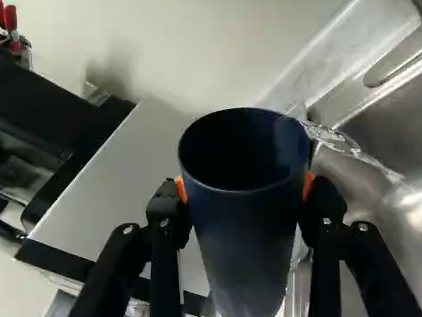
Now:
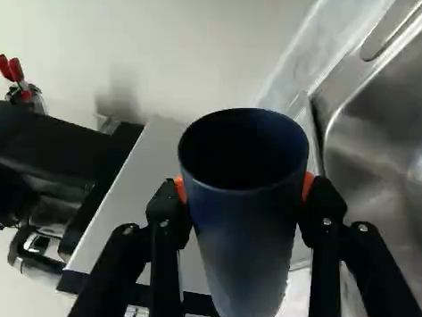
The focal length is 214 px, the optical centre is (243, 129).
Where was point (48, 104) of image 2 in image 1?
[36, 60]
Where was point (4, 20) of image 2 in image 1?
out of view
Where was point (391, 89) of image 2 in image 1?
[386, 118]
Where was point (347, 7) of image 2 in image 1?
[360, 32]
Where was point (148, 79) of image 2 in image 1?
[148, 58]
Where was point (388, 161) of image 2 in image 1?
[368, 184]
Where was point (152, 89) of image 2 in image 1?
[150, 69]
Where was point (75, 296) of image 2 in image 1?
[32, 268]
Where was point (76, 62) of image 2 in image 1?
[75, 24]
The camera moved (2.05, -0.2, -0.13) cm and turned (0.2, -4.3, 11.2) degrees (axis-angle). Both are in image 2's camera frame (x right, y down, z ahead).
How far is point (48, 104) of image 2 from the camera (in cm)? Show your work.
Match in image 1: (36, 60)
Lens distortion: too large to triangulate
Depth by eye ≈ 65.6 cm
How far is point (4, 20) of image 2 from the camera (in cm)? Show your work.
Match in image 1: out of view, so can't triangulate
Depth by eye ≈ 47.5 cm
